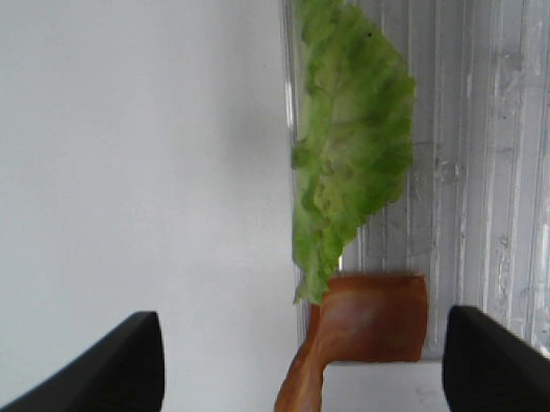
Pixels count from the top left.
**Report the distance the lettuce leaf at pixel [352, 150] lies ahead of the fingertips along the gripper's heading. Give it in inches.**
4.2

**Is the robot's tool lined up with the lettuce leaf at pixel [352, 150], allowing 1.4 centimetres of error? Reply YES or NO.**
NO

